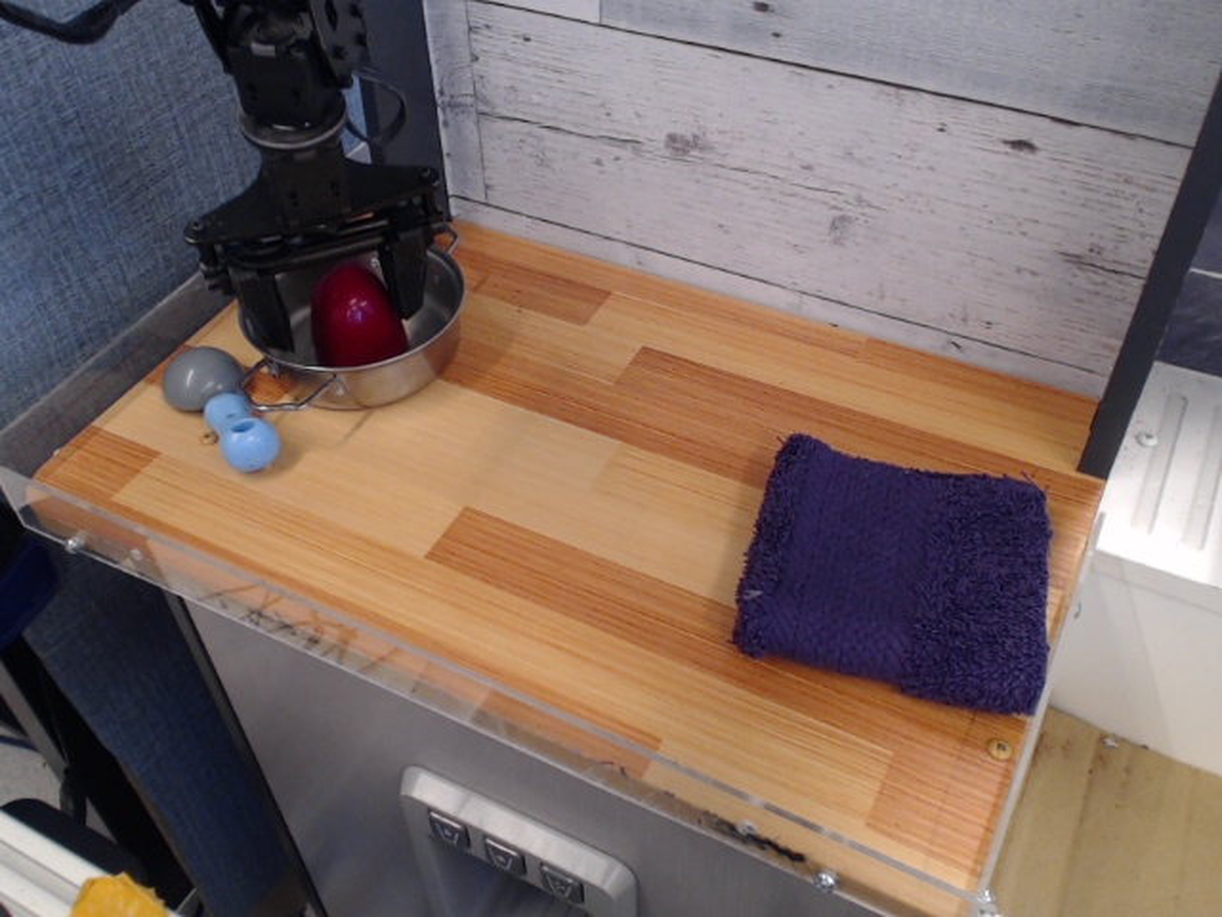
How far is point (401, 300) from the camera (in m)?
0.507
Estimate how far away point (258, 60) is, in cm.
39.9
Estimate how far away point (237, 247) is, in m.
0.465
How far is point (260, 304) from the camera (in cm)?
47.6
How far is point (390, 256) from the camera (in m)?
0.496
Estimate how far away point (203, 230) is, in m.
0.454
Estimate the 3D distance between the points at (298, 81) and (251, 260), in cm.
8.8
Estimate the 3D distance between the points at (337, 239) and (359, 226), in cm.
1.2
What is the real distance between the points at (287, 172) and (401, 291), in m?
0.081
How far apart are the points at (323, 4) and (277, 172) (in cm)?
7.2
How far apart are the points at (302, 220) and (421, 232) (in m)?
0.049
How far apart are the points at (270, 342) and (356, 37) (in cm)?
13.9
